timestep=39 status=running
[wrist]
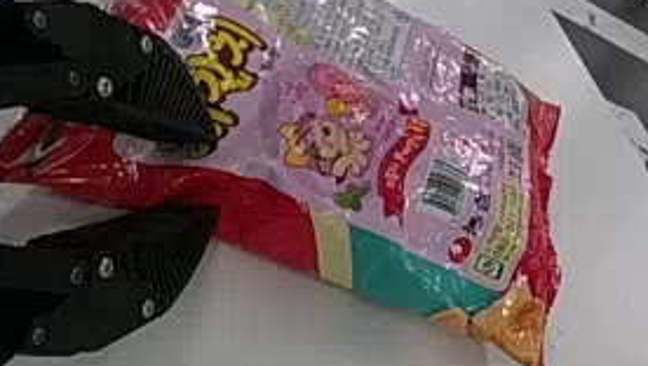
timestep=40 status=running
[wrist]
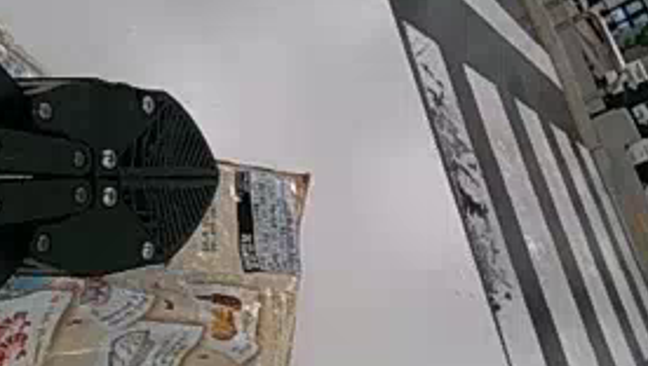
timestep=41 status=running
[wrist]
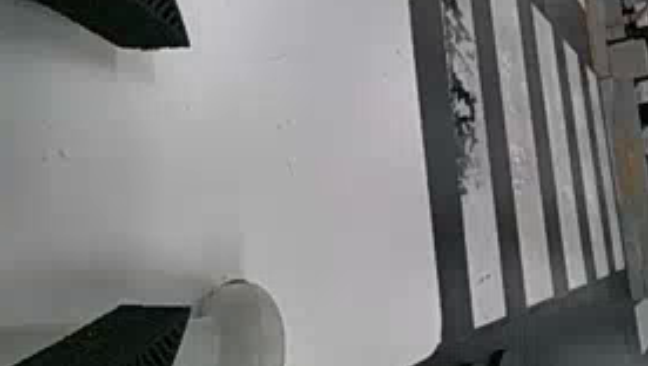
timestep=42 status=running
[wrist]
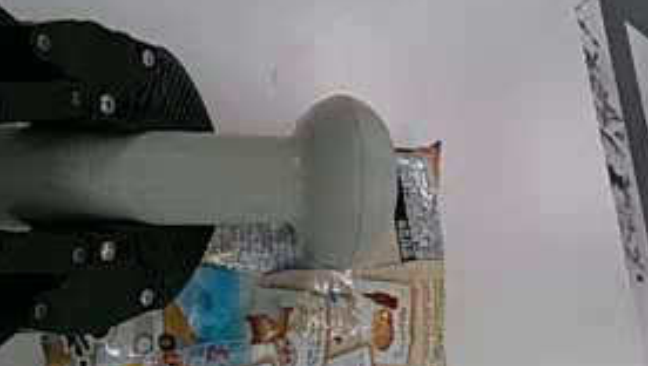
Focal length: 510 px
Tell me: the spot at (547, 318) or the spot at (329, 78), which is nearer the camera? the spot at (329, 78)
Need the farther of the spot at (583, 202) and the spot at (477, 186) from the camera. the spot at (583, 202)
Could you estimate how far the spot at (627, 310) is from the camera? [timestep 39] 31.2 cm
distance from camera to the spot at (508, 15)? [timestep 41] 335.2 cm
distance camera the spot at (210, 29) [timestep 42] 29.6 cm
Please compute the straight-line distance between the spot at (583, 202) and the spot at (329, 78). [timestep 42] 32.2 cm
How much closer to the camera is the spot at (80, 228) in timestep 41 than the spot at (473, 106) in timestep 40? 289.0 cm
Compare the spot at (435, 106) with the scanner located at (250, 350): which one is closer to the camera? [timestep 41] the scanner located at (250, 350)
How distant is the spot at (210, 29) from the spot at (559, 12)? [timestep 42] 46.5 cm
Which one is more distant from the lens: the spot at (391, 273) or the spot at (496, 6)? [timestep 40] the spot at (496, 6)
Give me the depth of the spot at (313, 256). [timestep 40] 37.9 cm
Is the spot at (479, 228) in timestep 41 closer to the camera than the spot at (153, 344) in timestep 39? nope
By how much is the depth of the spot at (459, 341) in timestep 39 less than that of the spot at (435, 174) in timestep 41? 196.5 cm
